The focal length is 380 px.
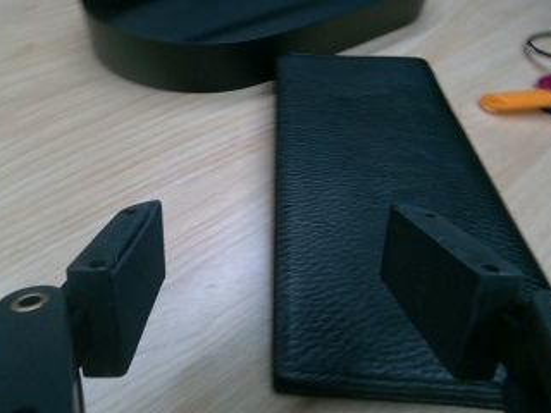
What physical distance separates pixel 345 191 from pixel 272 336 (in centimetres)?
6.5

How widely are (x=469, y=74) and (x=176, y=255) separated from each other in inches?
9.26

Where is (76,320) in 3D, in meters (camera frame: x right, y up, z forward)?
(-0.036, -0.021, 0.064)

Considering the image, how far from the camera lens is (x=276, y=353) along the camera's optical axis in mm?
116

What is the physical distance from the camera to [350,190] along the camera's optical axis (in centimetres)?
15.9

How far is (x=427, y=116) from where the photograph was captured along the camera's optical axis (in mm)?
199

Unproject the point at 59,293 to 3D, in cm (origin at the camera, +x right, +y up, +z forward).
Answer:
(-3.9, -1.6, 6.4)

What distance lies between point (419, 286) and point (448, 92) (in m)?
0.203

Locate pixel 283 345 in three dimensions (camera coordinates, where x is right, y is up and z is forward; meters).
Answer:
(0.002, -0.043, 0.117)

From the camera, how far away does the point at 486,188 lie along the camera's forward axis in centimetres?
16.7

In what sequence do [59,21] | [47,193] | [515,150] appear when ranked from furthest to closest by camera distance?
[59,21] > [515,150] > [47,193]

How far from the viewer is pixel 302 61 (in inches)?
8.81

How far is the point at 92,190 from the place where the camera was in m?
0.163

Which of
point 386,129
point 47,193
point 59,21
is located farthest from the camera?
point 59,21

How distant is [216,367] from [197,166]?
0.316ft

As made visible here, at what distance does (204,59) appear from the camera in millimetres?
205

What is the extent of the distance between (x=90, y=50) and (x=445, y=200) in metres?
0.233

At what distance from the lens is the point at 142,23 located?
0.277 metres

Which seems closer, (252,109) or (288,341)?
(288,341)

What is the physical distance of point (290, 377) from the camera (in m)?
0.112

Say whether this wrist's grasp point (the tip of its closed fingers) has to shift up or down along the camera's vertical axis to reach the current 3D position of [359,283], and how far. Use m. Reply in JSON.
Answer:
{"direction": "down", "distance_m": 0.019}

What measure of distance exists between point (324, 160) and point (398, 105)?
2.48 inches

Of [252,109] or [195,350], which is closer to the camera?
[195,350]

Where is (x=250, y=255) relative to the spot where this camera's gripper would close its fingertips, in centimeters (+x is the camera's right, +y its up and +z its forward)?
(-0.9, -1.2, 3.7)

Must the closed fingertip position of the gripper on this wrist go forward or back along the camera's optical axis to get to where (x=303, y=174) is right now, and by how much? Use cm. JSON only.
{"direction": "forward", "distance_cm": 4.8}

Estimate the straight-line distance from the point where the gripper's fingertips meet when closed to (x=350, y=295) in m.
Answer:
0.037

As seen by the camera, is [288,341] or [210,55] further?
[210,55]
